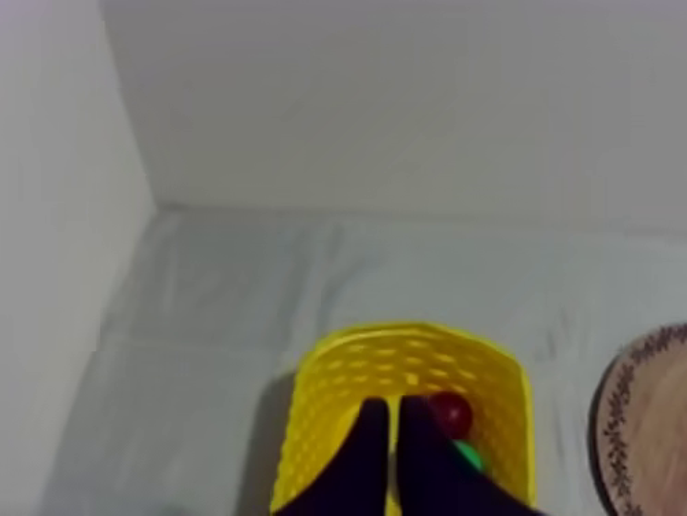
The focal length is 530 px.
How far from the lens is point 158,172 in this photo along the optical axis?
25.24 inches

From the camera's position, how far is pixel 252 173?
637 millimetres

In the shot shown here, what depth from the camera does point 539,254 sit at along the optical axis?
0.622 metres

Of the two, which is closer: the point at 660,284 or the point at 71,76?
the point at 71,76

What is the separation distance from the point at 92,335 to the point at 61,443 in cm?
12.8

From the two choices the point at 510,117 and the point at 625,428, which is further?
the point at 510,117

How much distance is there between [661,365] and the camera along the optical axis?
498mm

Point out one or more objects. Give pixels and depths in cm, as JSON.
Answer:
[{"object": "small red fruit", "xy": [451, 409], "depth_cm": 44.9}]

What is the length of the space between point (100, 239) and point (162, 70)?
0.647 ft

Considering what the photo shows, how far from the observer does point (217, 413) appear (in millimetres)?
502

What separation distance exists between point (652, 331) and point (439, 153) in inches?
12.70

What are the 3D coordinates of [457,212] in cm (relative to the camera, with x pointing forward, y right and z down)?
(65.1, 14.2, -5.8)

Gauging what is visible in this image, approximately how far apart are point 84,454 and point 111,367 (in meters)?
0.106

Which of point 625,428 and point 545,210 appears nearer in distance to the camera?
point 625,428

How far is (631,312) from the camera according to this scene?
557 mm

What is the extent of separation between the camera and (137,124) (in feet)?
1.921

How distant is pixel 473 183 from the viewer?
617mm

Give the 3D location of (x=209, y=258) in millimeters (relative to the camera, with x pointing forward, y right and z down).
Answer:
(636, -164, 1)
